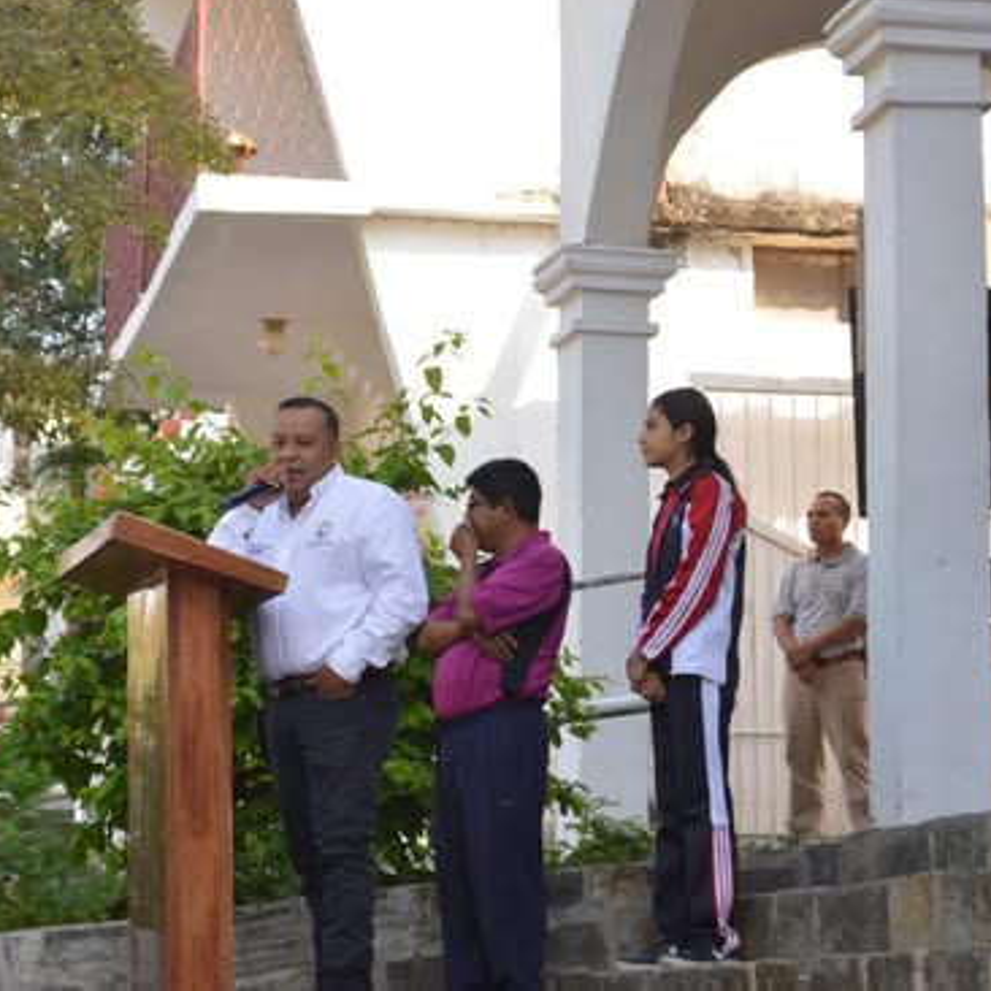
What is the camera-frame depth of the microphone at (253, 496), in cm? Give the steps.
Edges: (221, 508), (278, 485)
True size parallel to the image plane ≈ 16.1 cm
Size in pixels = √((278 − 221)² + (508 − 485)²) = 61 px
Focal length ≈ 2770 px
Distance from the camera = focal length × true size ÷ size in pixels = 2770 × 16.1 ÷ 61 = 731.1 cm
